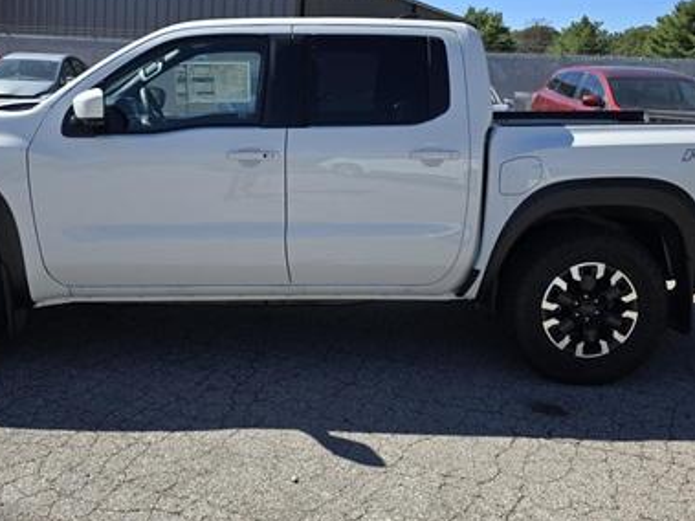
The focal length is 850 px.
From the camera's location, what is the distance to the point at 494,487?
11.8 feet

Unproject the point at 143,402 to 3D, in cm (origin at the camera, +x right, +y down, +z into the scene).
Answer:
(-101, 70, 422)

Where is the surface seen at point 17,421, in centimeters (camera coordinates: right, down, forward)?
(-155, 75, 396)

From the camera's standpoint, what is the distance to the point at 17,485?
3.40 metres

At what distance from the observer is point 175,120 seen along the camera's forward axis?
4331mm

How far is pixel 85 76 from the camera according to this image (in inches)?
171

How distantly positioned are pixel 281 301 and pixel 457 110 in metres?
1.38

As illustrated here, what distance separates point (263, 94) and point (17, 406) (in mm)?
1985

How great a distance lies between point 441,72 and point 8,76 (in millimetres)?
12360

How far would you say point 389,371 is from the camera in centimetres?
476

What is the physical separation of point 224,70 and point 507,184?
1599mm

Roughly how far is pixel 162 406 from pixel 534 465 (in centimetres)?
177

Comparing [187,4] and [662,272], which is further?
[187,4]

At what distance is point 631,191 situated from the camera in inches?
175

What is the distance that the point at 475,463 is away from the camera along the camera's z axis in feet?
12.4

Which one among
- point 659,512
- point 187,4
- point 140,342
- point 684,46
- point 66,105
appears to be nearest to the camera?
point 659,512

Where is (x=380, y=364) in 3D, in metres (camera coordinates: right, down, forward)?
(0.18, 0.58, 4.86)

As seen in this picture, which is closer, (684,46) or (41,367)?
(41,367)

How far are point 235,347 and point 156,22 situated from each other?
2611cm

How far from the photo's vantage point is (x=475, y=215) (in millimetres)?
4465

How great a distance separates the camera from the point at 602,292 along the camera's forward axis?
181 inches

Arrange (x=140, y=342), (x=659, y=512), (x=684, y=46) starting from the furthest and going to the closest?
1. (x=684, y=46)
2. (x=140, y=342)
3. (x=659, y=512)

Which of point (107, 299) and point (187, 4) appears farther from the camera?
point (187, 4)
